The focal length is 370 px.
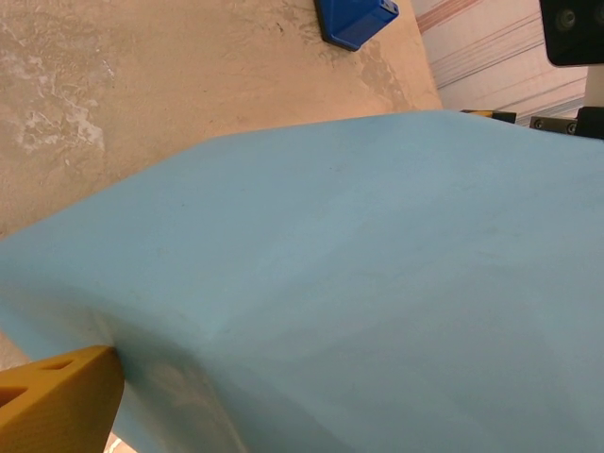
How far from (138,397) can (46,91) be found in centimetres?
17.5

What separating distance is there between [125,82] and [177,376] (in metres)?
0.205

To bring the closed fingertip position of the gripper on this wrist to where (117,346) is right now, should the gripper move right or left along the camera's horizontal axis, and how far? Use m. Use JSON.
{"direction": "left", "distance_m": 0.049}

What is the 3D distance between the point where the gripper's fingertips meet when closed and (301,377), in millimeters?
22

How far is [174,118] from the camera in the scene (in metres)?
0.249

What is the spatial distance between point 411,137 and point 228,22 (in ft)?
0.740

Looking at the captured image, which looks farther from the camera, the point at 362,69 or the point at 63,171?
the point at 362,69

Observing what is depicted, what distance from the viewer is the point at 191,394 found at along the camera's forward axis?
0.084 m

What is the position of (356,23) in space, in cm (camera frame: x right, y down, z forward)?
(6.0, -20.7, 37.5)

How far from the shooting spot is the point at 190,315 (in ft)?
0.273

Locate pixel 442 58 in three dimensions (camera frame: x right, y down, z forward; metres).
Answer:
(0.262, -0.301, 0.664)

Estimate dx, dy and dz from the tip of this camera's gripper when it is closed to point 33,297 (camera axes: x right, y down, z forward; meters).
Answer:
(-0.091, -0.009, 0.031)

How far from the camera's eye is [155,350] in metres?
0.086

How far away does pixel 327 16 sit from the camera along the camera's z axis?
385 mm

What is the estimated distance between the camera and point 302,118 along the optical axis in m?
0.346

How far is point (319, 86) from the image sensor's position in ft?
1.232

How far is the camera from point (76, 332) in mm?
113

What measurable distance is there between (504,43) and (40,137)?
67.6cm

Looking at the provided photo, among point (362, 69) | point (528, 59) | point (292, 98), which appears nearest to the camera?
point (292, 98)

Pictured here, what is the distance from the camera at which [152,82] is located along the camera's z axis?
0.241 m

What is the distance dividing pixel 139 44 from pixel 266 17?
142 millimetres

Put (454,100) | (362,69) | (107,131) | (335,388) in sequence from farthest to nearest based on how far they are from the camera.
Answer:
(454,100), (362,69), (107,131), (335,388)

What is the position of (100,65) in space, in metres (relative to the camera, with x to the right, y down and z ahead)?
(-0.118, -0.095, 0.218)

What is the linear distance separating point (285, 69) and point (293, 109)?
0.128ft

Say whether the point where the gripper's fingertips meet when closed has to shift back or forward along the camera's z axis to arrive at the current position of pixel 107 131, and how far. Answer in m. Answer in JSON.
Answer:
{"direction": "forward", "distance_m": 0.121}

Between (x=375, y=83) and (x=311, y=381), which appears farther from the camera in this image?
(x=375, y=83)
